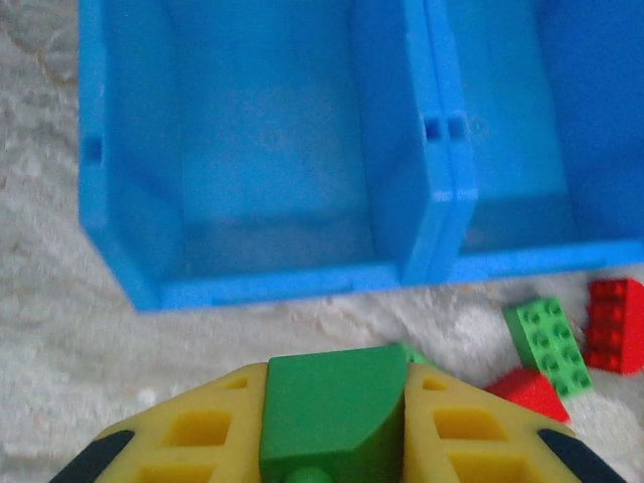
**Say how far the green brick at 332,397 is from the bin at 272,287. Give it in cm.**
14.0

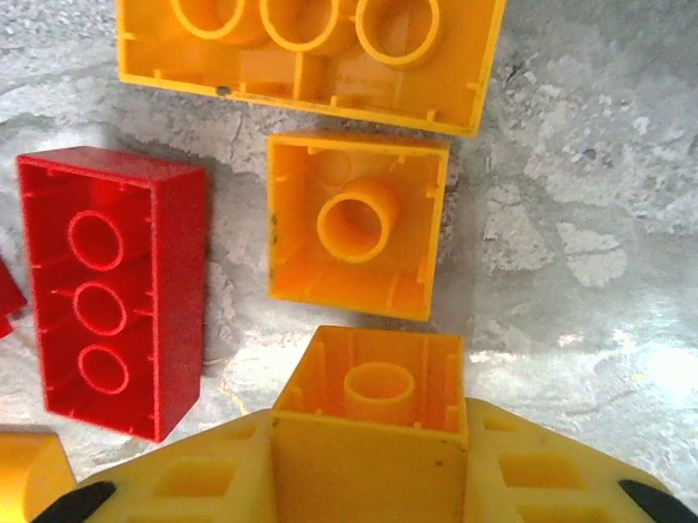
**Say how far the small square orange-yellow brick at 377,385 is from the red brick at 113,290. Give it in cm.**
6.1

